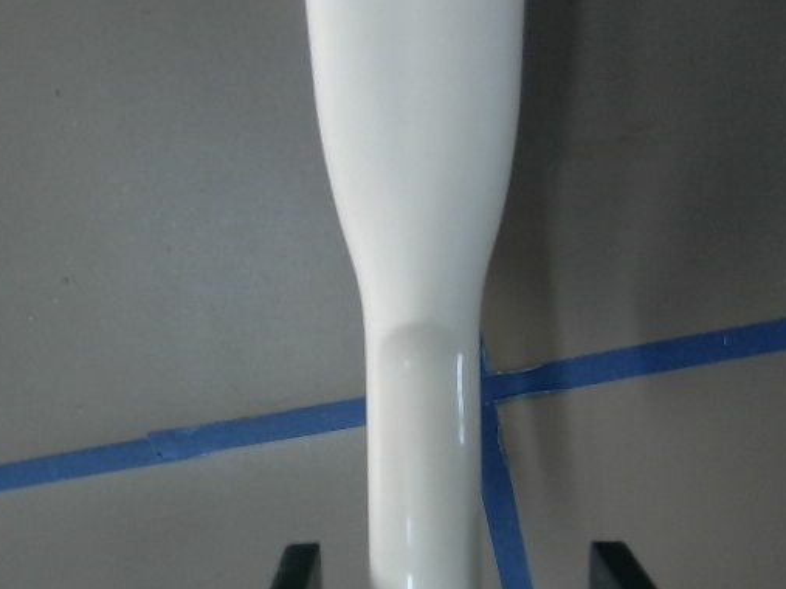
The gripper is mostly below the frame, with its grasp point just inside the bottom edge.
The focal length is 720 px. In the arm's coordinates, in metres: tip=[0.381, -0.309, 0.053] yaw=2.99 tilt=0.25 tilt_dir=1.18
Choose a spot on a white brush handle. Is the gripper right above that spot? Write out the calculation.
White brush handle: at (414, 25)
Spot straight below the gripper: (455, 583)
Gap right in the picture ≈ -0.009 m
Gap up in the picture ≈ 0.116 m
Picture right, in the arm's axes = (cos(yaw), sin(yaw)) = (cos(2.99), sin(2.99)) = (-0.989, 0.151)
Picture up, in the arm's axes = (-sin(yaw), cos(yaw)) = (-0.151, -0.989)
Move = gap right × picture right + gap up × picture up = -0.009 × (-0.989, 0.151) + 0.116 × (-0.151, -0.989) = (-0.009, -0.116) m
Goal = tip + move = (0.381, -0.309) + (-0.009, -0.116) = (0.372, -0.425) m
Distance to move = √((-0.009)² + (-0.116)²) = 0.116 m
Lined up (within 0.02 m)? 0.116 ≥ 0.02, so no
